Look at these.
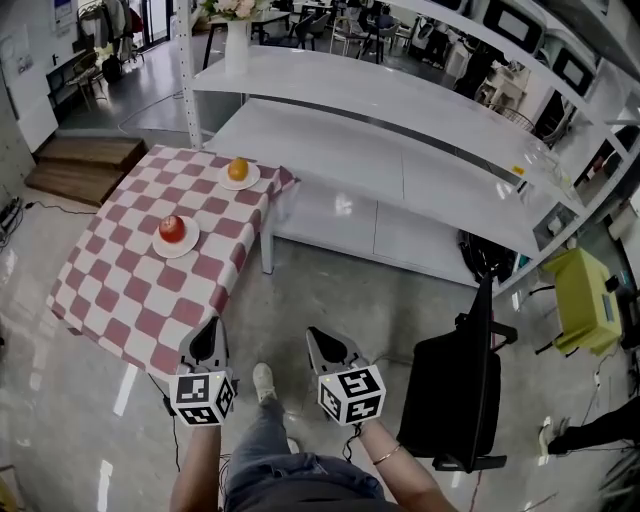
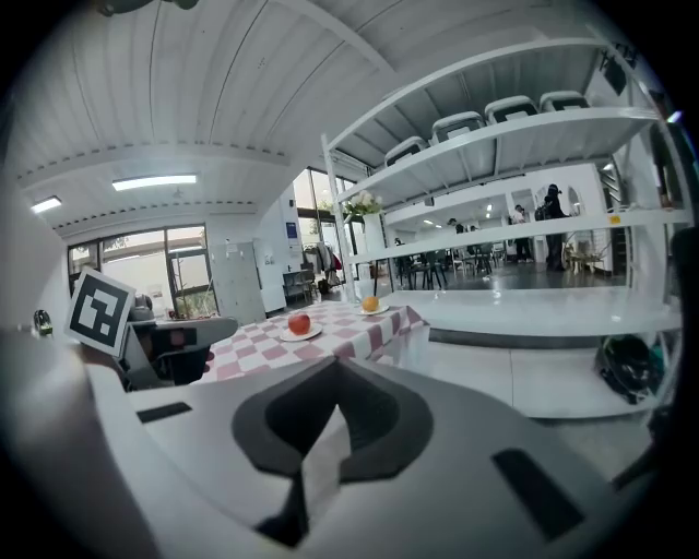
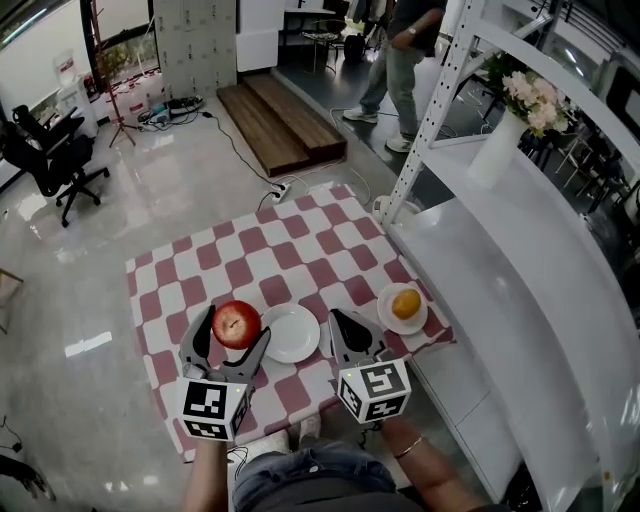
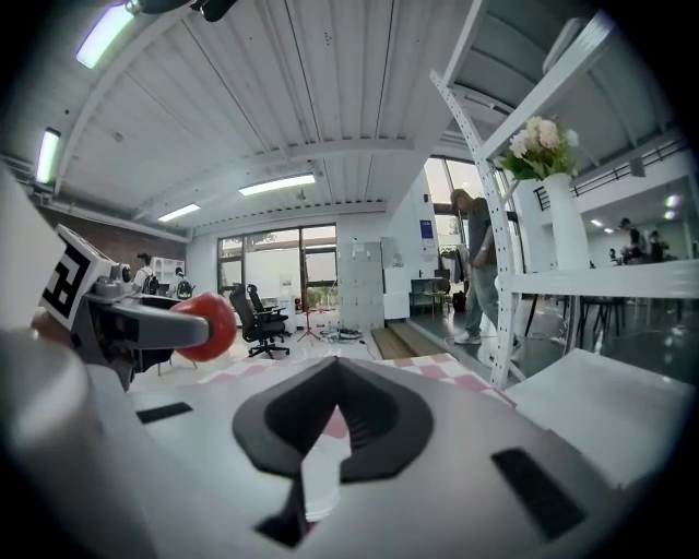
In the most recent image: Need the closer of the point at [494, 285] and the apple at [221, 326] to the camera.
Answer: the apple at [221, 326]
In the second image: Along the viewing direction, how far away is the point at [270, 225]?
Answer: ~13 feet
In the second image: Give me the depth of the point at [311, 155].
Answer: ~7 feet
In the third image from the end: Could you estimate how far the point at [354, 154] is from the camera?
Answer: ~4 feet
